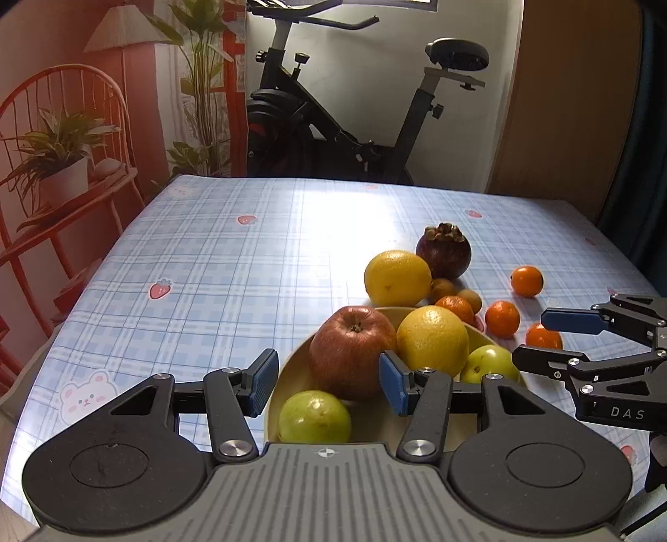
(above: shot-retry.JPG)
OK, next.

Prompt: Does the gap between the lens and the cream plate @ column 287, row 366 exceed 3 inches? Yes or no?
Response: yes

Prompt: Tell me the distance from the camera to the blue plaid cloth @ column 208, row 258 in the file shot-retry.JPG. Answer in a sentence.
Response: In camera coordinates, the blue plaid cloth @ column 208, row 258 in the file shot-retry.JPG has a depth of 12.7 inches.

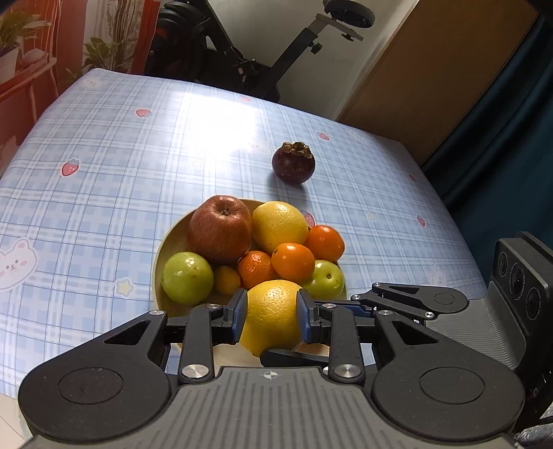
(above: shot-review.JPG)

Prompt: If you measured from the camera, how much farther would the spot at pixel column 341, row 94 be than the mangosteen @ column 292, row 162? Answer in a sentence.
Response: The distance from the camera to the spot at pixel column 341, row 94 exceeds that to the mangosteen @ column 292, row 162 by 32.4 inches.

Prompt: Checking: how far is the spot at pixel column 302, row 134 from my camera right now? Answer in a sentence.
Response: From the viewpoint of this photo, the spot at pixel column 302, row 134 is 17.6 inches away.

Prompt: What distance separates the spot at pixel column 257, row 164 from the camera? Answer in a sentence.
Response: Along the camera's viewing axis, the spot at pixel column 257, row 164 is 13.6 inches out.

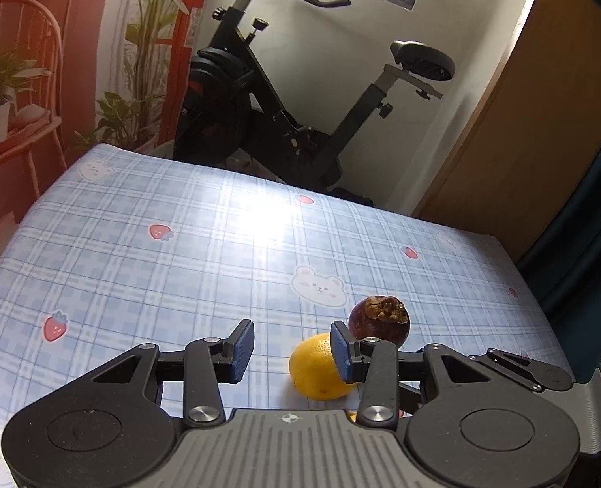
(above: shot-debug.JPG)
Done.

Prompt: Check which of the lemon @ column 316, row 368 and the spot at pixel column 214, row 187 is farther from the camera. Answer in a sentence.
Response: In this photo, of the lemon @ column 316, row 368 and the spot at pixel column 214, row 187, the more distant one is the spot at pixel column 214, row 187.

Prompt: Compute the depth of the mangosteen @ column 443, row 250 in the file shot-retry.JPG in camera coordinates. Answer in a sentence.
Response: The mangosteen @ column 443, row 250 in the file shot-retry.JPG lies at roughly 11.2 inches from the camera.

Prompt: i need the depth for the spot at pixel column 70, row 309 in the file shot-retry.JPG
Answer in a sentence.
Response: The spot at pixel column 70, row 309 in the file shot-retry.JPG is at a depth of 22.2 inches.

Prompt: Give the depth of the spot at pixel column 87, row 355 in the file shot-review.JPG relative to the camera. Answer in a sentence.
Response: The spot at pixel column 87, row 355 in the file shot-review.JPG sits 2.1 inches from the camera.

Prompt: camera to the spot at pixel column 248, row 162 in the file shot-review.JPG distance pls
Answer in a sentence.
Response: The estimated depth of the spot at pixel column 248, row 162 in the file shot-review.JPG from the camera is 13.5 inches.

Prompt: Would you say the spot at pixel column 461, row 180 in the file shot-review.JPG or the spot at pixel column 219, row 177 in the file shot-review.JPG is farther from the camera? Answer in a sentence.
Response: When the spot at pixel column 461, row 180 in the file shot-review.JPG and the spot at pixel column 219, row 177 in the file shot-review.JPG are compared by camera distance, the farther is the spot at pixel column 461, row 180 in the file shot-review.JPG.

